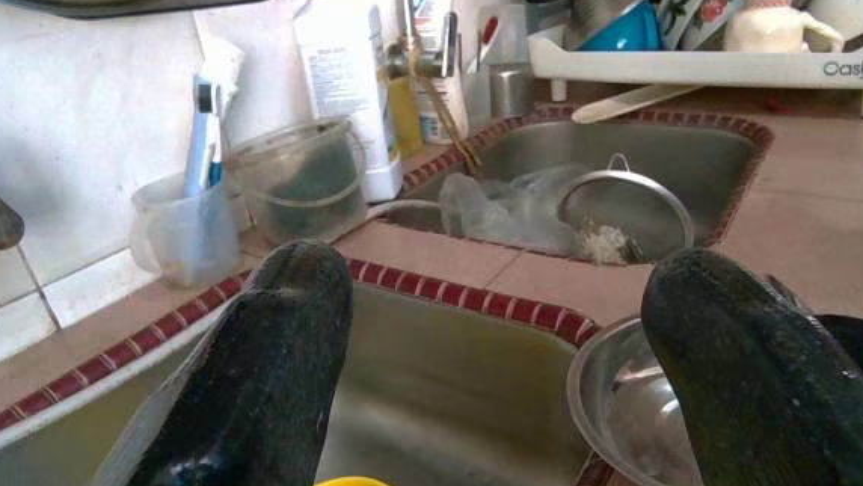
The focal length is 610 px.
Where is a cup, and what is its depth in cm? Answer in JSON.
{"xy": [183, 237], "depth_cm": 48.0}
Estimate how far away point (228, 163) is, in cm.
50.2
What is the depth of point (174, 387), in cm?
6.4
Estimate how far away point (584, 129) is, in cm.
84.8
